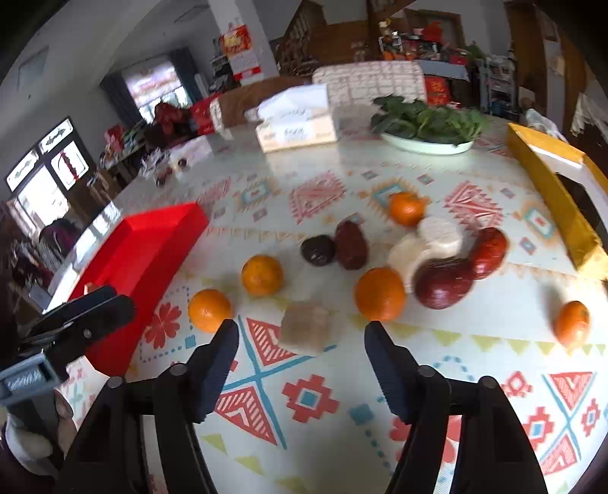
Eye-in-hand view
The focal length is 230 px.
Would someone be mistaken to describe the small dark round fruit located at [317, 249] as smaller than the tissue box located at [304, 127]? no
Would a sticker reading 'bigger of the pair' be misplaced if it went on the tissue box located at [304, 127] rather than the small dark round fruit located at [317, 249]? no
